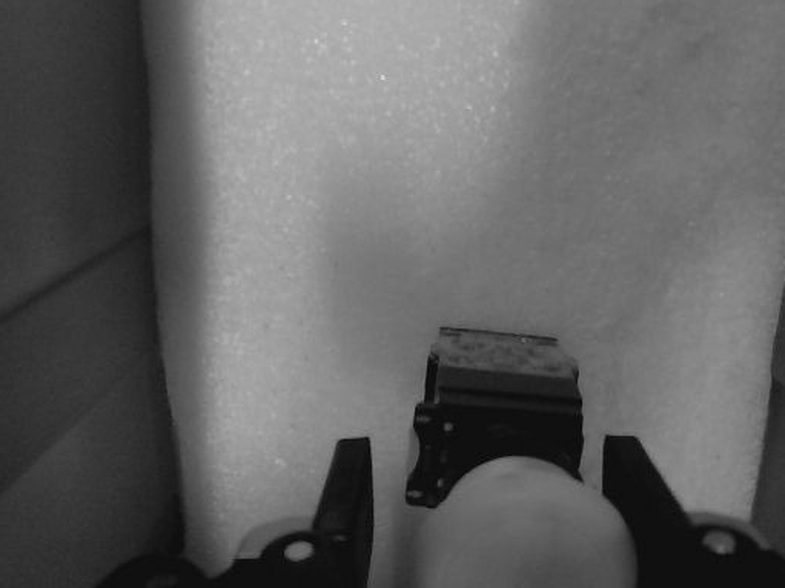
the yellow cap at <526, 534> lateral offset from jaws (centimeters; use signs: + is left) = -0.4
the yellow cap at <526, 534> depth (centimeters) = 11.9
